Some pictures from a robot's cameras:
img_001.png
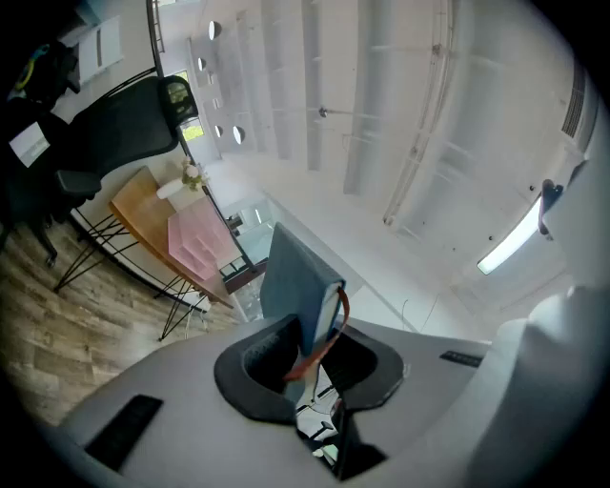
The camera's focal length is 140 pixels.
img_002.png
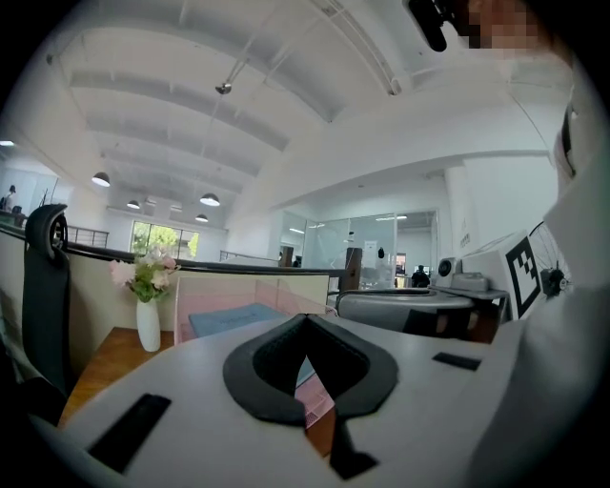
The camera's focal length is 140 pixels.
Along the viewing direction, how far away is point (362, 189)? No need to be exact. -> 343 cm
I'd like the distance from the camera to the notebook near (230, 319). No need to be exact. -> 22 cm
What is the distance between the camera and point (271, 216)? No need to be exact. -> 338 cm
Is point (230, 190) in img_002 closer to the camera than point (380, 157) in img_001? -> no
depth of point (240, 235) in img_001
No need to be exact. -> 452 cm
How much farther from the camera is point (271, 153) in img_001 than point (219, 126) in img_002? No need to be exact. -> 233 cm
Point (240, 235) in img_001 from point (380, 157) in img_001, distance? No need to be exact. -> 439 cm
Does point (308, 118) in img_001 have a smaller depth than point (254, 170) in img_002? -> yes
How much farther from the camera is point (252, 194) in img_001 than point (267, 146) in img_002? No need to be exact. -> 57 cm
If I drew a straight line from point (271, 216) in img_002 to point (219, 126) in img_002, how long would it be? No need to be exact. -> 239 cm
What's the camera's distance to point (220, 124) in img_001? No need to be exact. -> 427 cm
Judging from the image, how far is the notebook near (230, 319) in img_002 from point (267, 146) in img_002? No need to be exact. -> 390 cm
